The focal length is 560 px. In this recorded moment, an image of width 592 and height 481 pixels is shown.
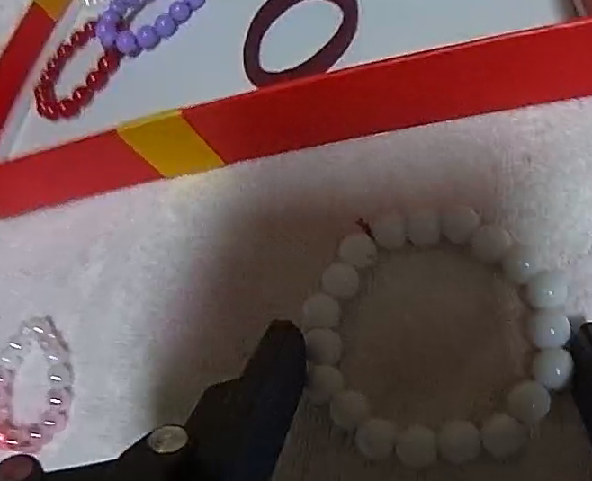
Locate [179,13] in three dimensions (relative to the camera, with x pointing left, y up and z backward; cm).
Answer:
(5.5, 9.7, -22.7)

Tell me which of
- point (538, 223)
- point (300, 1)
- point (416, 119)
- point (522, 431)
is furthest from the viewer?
point (300, 1)

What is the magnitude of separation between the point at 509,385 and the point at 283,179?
0.295 ft

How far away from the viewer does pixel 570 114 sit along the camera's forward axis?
0.139 m

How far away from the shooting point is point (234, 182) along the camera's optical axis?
176 mm

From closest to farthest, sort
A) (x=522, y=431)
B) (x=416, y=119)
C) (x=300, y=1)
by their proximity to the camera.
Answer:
(x=522, y=431) < (x=416, y=119) < (x=300, y=1)

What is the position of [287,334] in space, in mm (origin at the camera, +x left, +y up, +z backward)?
(2, -20, -117)

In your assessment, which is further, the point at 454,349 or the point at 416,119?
the point at 416,119

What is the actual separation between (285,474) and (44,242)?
137 mm

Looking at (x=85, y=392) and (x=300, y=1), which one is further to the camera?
(x=300, y=1)

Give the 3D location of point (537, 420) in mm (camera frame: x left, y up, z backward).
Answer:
(-49, -40, -106)

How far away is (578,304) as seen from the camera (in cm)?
11.4

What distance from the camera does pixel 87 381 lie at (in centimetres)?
16.4

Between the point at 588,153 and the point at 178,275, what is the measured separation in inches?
4.90

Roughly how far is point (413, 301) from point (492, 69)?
0.064 m

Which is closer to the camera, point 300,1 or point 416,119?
point 416,119

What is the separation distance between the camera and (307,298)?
0.478 feet

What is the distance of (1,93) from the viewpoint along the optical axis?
245 millimetres

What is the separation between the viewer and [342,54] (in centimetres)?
17.9

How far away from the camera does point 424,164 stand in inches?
5.92

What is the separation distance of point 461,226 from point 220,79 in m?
0.111

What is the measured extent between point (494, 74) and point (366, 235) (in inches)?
2.18

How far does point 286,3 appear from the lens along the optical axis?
20.2 cm
